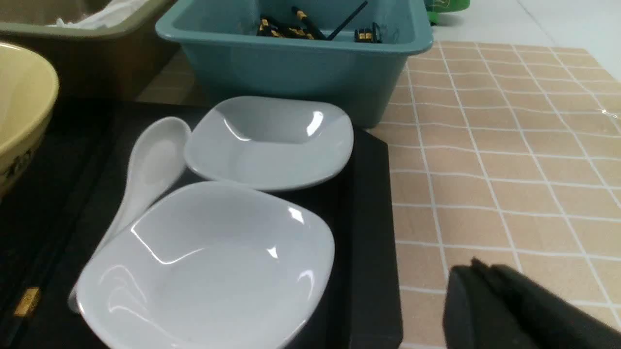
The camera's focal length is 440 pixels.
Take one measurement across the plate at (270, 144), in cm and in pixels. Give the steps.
Actual size ~ 12.7 cm
Edges: (190, 137), (351, 152)
Apparent size = sqrt((351 - 190)**2 + (152 - 137)**2) = 162 px
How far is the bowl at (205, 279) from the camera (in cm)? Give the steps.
Actual size ~ 13.6 cm
Edges: (86, 265), (332, 265)
Apparent size = 332 - 86 = 246 px
Depth = focal length * actual size / apparent size = 440 * 13.6 / 246 = 24.3 cm
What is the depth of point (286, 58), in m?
0.37
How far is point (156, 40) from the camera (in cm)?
46.2
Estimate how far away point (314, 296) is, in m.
0.25
